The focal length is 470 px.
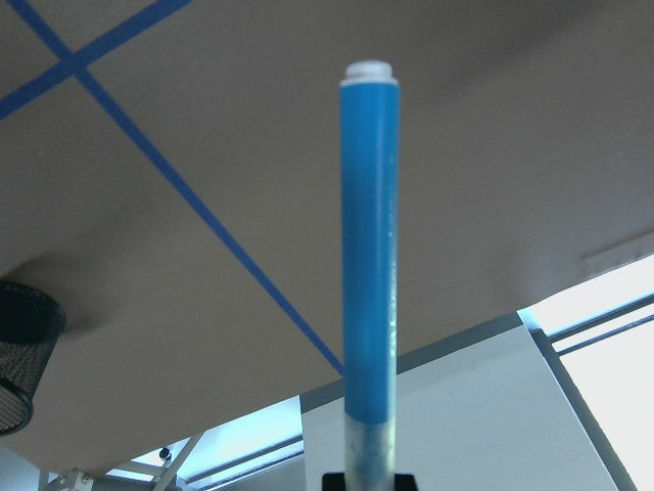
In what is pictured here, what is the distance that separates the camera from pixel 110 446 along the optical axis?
1.925ft

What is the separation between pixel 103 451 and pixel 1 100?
0.458m

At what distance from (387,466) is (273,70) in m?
0.268

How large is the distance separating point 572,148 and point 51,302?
46.9 cm

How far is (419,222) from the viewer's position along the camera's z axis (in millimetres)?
415

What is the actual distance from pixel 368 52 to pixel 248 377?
14.49 inches

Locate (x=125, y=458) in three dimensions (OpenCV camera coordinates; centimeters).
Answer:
(-26.1, 27.8, 60.8)

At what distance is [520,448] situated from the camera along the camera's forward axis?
4.889 ft

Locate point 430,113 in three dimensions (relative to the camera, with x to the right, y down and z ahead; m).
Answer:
(0.077, -0.098, 0.352)

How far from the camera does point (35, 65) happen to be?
11.81 inches

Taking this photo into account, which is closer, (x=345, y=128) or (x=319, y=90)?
(x=345, y=128)

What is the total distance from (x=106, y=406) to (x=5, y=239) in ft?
0.802

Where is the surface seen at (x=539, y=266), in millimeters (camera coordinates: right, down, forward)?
(210, 22, 467)

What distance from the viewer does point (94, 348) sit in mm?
473

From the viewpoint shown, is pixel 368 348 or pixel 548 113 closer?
pixel 368 348

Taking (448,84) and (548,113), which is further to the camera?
(548,113)

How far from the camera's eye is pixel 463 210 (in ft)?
1.352

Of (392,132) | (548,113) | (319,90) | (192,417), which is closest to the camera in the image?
(392,132)

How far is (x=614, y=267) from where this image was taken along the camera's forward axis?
481mm

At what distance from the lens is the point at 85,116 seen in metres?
0.324

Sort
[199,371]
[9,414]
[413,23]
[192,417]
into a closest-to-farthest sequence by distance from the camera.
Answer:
[413,23] → [9,414] → [199,371] → [192,417]

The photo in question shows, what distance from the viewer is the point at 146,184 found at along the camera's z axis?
1.187ft

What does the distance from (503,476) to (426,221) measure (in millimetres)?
1374
